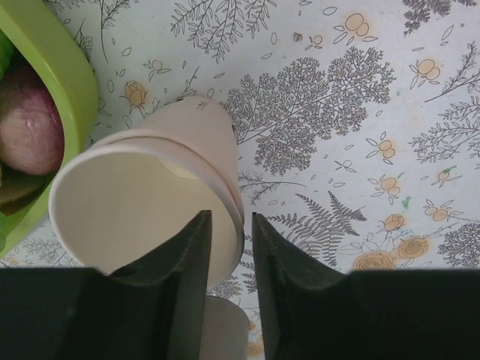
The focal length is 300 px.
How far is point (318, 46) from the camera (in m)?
0.200
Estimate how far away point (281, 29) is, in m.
0.197
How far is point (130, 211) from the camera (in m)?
0.186
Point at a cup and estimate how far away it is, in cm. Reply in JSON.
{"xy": [129, 193], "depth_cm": 18.9}
